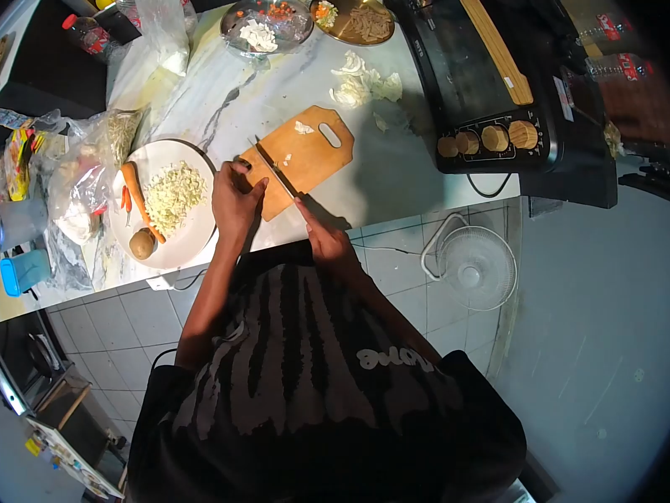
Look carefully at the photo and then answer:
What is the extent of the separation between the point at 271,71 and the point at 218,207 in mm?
302

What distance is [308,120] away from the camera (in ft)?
1.46

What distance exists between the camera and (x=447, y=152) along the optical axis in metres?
0.45

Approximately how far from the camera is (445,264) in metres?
1.48

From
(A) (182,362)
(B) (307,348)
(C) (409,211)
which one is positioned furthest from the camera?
(C) (409,211)

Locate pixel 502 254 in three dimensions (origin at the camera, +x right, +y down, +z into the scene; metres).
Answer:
(0.893, 0.009, 1.160)

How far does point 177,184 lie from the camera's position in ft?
1.33

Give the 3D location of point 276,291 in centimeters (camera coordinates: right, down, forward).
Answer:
(-8.6, 5.9, 37.2)

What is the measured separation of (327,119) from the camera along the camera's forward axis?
0.45 metres

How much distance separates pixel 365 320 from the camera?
31.6 centimetres

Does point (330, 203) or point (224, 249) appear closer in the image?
point (224, 249)

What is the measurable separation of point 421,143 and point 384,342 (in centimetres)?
44.1

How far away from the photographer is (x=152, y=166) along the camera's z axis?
0.39 metres

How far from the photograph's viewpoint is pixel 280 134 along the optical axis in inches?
17.21

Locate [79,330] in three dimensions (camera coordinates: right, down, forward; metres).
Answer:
(-1.970, 0.610, 1.175)

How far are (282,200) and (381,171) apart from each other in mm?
213

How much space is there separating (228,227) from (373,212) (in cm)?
29.7

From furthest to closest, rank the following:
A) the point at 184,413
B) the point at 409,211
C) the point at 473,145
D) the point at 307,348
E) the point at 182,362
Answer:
the point at 409,211 → the point at 473,145 → the point at 182,362 → the point at 307,348 → the point at 184,413

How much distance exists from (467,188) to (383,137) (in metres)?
0.25

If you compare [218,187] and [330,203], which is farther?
[330,203]

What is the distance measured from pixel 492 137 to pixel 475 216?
163.2 cm

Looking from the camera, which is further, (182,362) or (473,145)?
(473,145)

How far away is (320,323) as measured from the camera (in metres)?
0.31
